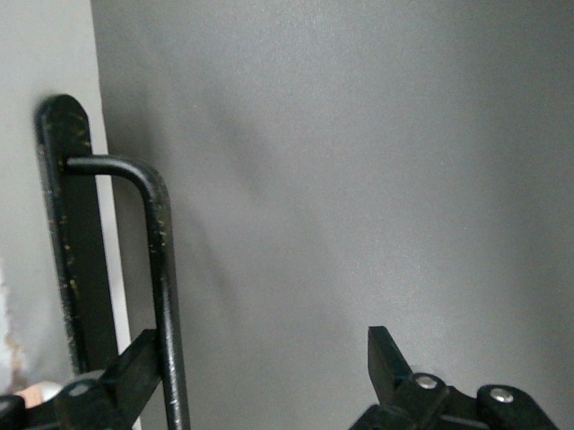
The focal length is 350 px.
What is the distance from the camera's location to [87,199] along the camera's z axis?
0.465 ft

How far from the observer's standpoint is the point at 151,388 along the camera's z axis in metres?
0.14

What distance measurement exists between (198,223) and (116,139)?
0.09 m

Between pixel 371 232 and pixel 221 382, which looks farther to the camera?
pixel 221 382

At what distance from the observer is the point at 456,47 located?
0.25m

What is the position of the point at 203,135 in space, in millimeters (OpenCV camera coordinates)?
(-66, -63, 263)

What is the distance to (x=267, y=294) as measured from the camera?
0.29 metres

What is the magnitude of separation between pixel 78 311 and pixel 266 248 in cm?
16.1

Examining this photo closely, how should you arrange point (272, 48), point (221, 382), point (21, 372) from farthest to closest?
point (221, 382)
point (272, 48)
point (21, 372)

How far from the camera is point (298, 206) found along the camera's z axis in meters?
0.28

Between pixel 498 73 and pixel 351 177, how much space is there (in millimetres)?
133

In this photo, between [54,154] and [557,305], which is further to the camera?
[557,305]

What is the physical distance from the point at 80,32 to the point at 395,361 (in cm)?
17.8

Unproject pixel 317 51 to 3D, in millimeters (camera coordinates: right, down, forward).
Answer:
(20, -122, 252)

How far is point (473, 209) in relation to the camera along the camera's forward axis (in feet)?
0.91

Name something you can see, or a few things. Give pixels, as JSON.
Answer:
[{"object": "black wire handle", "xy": [160, 269]}]

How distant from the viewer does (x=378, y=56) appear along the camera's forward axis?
253 millimetres

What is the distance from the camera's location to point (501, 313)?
298mm
